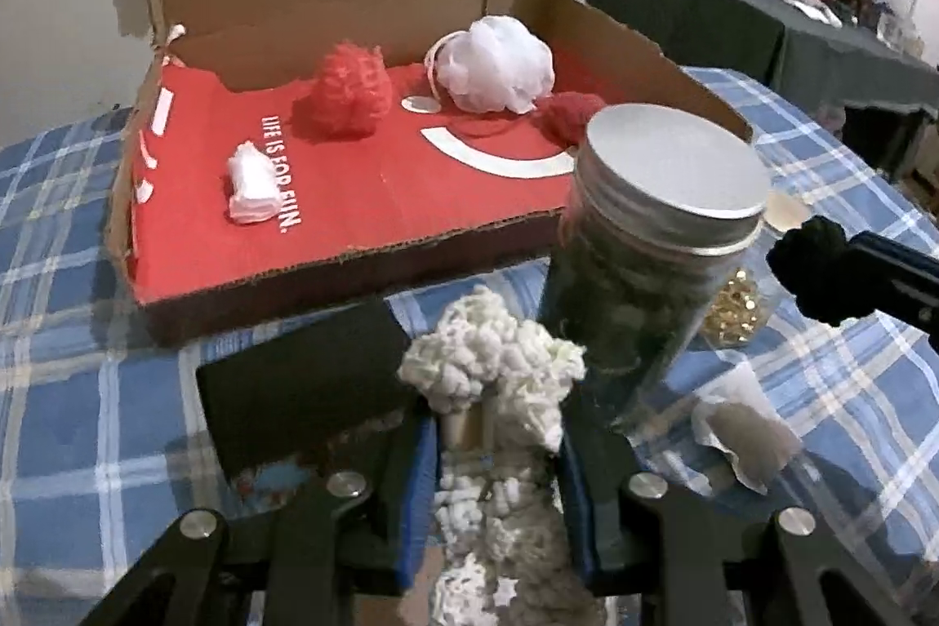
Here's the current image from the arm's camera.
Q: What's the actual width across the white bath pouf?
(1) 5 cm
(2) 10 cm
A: 2
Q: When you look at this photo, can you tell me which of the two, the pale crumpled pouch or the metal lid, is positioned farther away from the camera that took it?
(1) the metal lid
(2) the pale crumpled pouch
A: 2
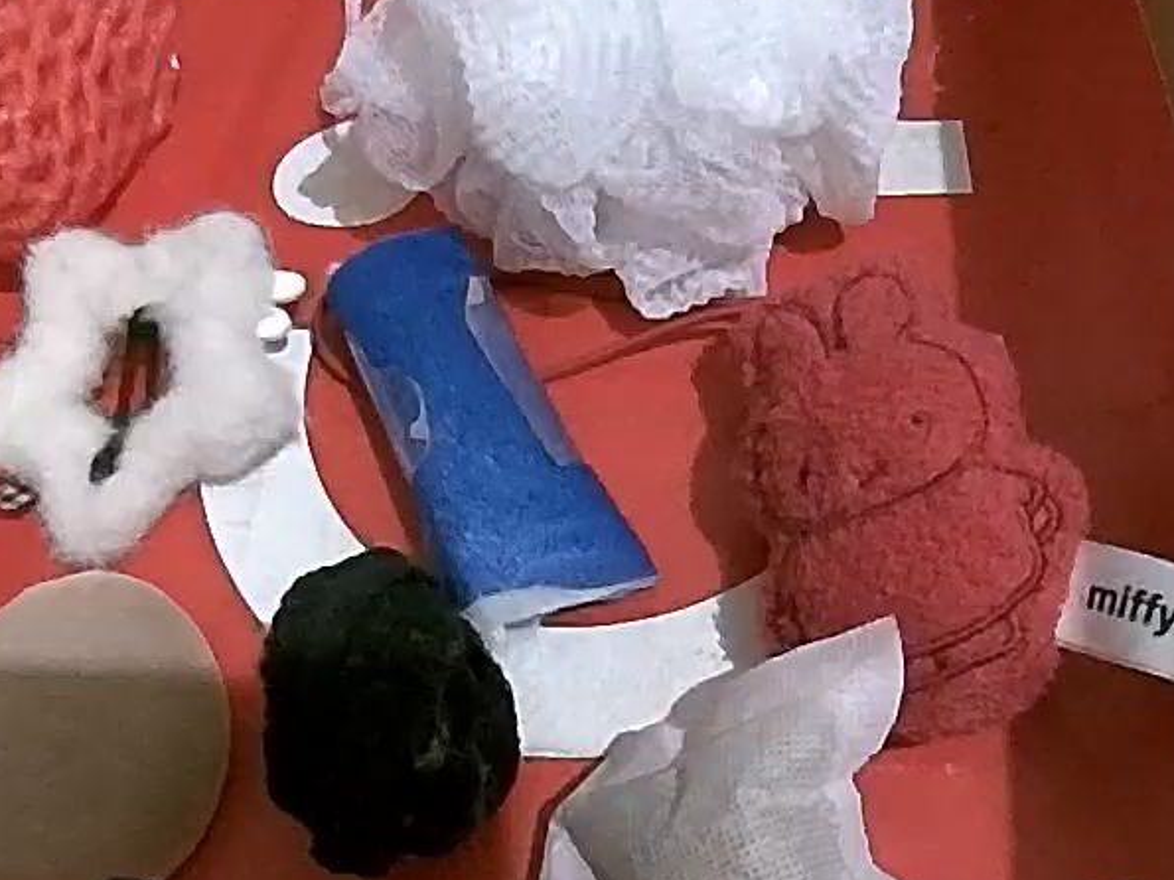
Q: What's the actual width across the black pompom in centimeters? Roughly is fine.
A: 3 cm
